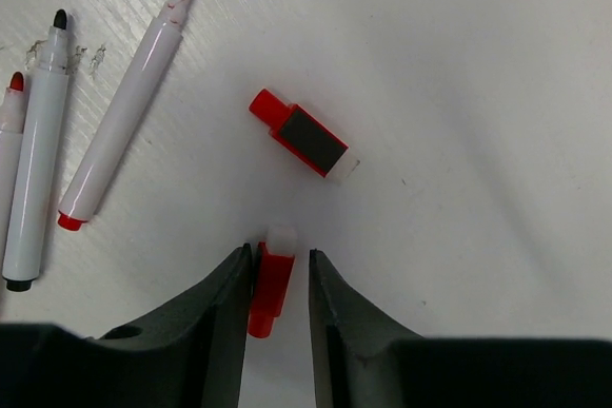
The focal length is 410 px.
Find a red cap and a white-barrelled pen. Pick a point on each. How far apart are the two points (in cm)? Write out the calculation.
Red cap: at (267, 105), depth ≈ 13.3 cm
White-barrelled pen: at (79, 205), depth ≈ 13.0 cm
Difference across the image ≈ 6.7 cm
Depth difference = 13.3 − 13.0 = 0.3 cm
Total distance = √(difference across the image² + depth difference²) = √(6.7² + 0.3²) = 6.7 cm
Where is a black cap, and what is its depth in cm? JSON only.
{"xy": [14, 285], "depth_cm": 13.1}
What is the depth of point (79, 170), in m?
0.130
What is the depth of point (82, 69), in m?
0.126
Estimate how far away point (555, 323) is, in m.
0.190
